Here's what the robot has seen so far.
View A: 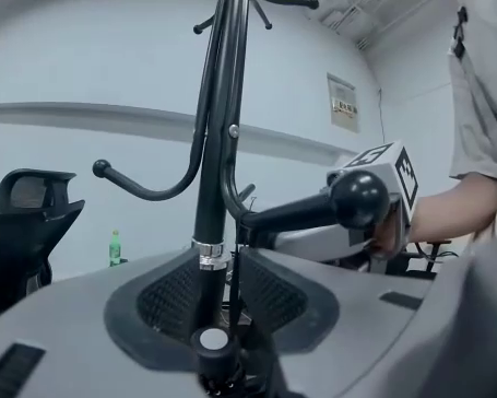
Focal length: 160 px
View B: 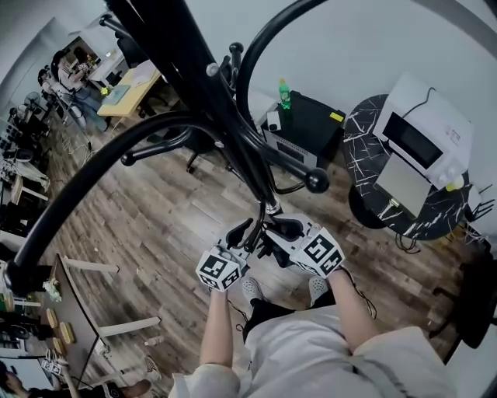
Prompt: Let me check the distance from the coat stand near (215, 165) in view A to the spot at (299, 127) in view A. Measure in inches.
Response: 50.0 inches

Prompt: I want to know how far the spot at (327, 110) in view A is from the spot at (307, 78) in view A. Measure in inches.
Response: 13.0 inches

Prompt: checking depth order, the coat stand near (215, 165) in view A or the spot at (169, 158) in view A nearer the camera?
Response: the coat stand near (215, 165) in view A

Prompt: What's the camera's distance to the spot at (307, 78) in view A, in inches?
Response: 47.7 inches

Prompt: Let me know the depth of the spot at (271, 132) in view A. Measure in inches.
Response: 45.8 inches

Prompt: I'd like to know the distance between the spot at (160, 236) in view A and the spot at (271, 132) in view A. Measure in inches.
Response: 43.1 inches

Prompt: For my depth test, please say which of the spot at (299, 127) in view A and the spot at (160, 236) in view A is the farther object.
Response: the spot at (299, 127) in view A

